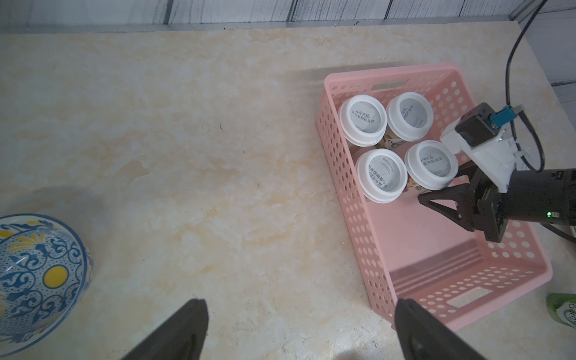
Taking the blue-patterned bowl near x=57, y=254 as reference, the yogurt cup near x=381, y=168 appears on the right side in the photo.
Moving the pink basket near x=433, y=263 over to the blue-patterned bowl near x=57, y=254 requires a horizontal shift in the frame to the left.
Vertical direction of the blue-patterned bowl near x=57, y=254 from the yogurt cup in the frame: down
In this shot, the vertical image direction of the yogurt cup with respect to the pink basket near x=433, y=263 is up.
